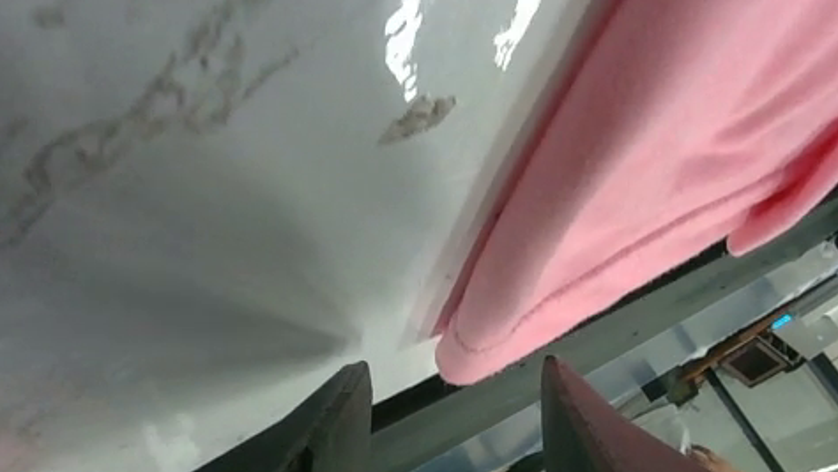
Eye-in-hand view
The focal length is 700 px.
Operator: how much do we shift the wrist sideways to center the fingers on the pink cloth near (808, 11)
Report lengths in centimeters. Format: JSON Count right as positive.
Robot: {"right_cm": 5.9}
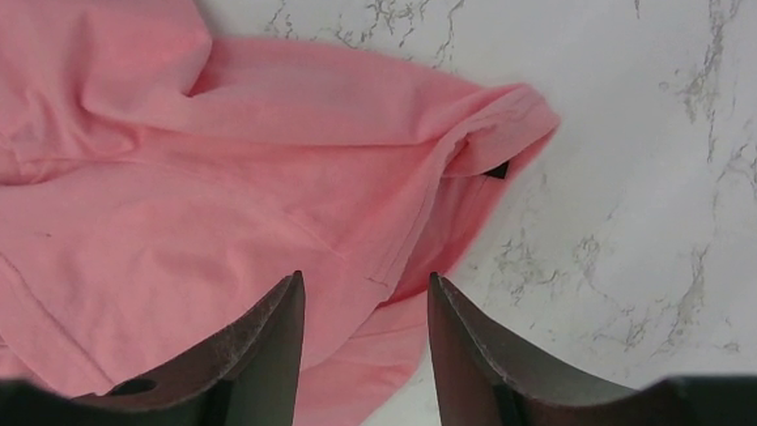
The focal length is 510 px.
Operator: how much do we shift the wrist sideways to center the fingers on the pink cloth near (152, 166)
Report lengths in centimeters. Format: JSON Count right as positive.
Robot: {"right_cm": -10.9}
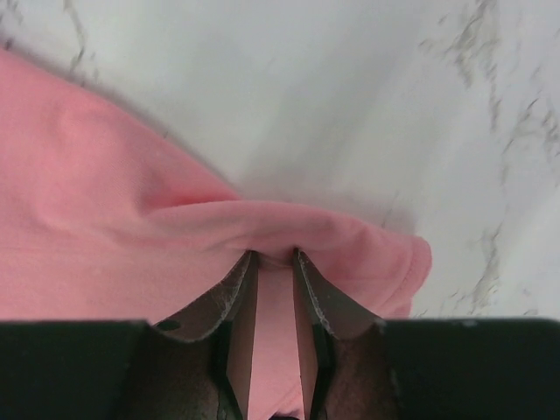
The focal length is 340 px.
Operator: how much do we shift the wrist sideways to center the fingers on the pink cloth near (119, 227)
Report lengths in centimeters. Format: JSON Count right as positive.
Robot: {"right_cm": -5.9}
